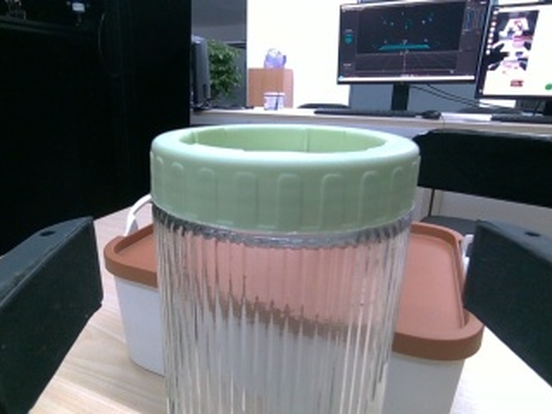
Along the viewing axis, the orange lid seen at [435, 294] lies beyond the point at [378, 301] by 143 mm.
Of the pair the point at [525, 323] and the point at [31, 18], the one farther out is the point at [31, 18].
Measured from the camera, the farther of the point at [533, 326] and the point at [149, 47] is the point at [149, 47].
The scene depth at the point at [287, 90] is 4447 mm.
